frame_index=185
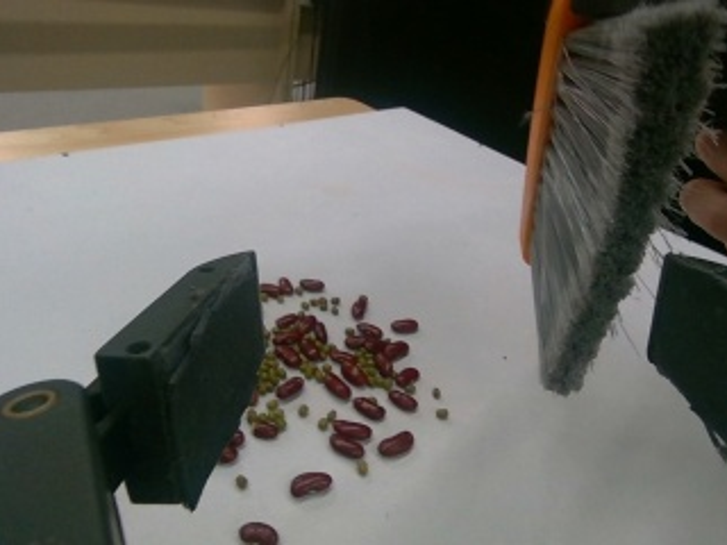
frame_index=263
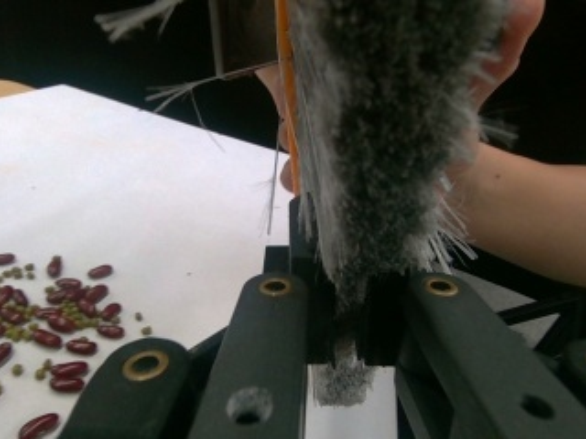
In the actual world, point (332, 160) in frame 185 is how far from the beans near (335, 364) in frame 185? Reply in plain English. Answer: Estimated: 265 mm.
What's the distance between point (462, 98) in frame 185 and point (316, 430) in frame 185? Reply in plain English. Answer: It's about 950 mm.
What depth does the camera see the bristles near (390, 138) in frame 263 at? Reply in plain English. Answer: 62 mm or so.
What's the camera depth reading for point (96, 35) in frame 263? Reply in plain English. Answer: About 969 mm from the camera.
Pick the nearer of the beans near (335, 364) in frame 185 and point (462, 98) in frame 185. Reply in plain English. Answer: The beans near (335, 364) in frame 185, by the look of it.
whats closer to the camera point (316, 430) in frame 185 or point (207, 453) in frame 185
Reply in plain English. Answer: Point (207, 453) in frame 185, by the look of it.
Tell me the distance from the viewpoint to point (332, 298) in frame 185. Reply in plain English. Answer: Looks like 294 mm.
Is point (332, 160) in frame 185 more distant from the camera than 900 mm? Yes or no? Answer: no
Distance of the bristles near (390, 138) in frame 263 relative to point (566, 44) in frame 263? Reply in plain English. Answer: Somewhere around 876 mm.
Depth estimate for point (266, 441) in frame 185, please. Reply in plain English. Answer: About 213 mm.
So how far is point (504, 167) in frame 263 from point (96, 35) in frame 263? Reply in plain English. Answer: I get 1028 mm.
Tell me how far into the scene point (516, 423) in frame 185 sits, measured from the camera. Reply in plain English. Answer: Approximately 239 mm.
